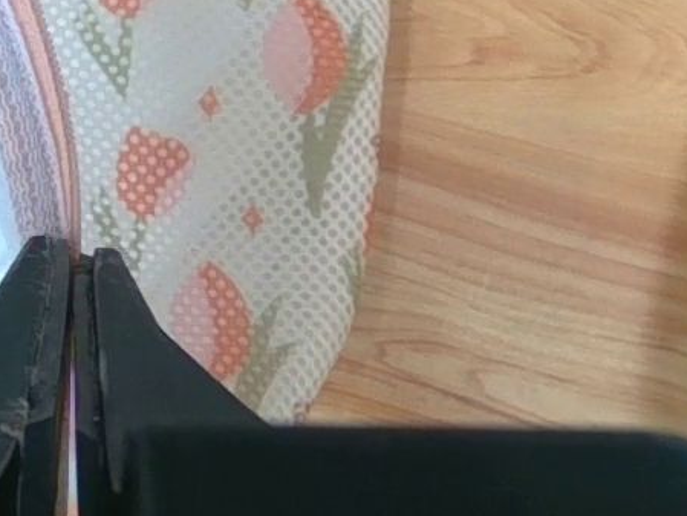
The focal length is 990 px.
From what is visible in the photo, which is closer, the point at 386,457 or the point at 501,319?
the point at 386,457

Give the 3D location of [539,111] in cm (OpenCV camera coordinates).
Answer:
(5.0, -4.0, 28.3)

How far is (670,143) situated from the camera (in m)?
0.28

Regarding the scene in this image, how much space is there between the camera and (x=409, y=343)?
0.28m

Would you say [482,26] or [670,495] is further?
[482,26]

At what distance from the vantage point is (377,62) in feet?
0.87

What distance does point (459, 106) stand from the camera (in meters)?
0.28

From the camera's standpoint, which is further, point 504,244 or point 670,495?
point 504,244

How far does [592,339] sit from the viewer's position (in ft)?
0.93

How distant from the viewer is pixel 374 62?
265 mm

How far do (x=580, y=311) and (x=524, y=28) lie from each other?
7.6 cm

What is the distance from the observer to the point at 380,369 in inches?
11.14

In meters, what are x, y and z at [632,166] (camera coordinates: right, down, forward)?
(0.073, -0.025, 0.283)

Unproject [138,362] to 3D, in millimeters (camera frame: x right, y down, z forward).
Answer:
(-20, 11, 99)

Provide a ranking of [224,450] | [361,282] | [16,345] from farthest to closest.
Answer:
[361,282] > [16,345] > [224,450]

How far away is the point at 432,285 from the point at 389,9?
7.7 centimetres

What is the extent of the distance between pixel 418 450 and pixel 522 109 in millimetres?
254

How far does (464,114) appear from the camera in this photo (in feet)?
0.93

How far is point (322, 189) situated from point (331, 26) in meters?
0.04

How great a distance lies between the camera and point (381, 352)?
0.928ft

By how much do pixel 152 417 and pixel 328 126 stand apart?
17.5 cm

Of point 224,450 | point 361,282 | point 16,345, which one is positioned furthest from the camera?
point 361,282

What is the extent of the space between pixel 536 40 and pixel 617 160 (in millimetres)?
38
